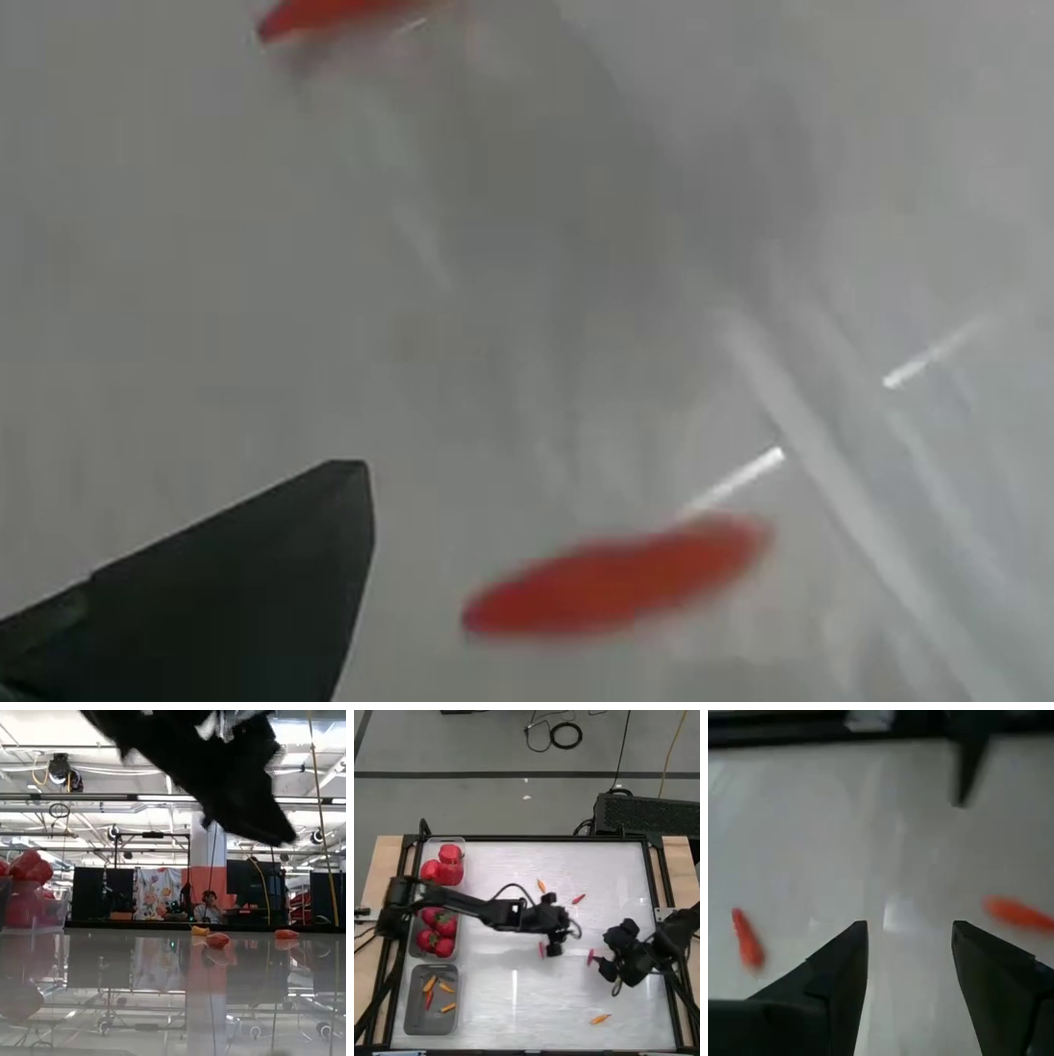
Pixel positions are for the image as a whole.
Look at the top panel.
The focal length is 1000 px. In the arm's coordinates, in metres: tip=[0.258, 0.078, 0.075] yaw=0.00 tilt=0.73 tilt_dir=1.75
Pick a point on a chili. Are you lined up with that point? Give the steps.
Chili: at (617, 577)
Spot straight below the gripper: (760, 584)
Offset right in the image ~ -0.027 m
Offset up in the image ~ 0.002 m
Image right, in the arm's axes = (cos(yaw), sin(yaw)) = (cos(0.00), sin(0.00)) = (1.000, 0.000)
Image up, in the arm's axes = (-sin(yaw), cos(yaw)) = (0.000, 1.000)
Move = offset right * image right + offset up * image up = -0.027 * (1.000, 0.000) + 0.002 * (0.000, 1.000) = (-0.027, 0.002) m
Goal = tip + move = (0.258, 0.078) + (-0.027, 0.002) = (0.231, 0.080) m
Length of the move = sqrt((-0.027)**2 + 0.002**2) = 0.027 m
Lined up (within 0.02 m)? 0.027 >= 0.02, so no
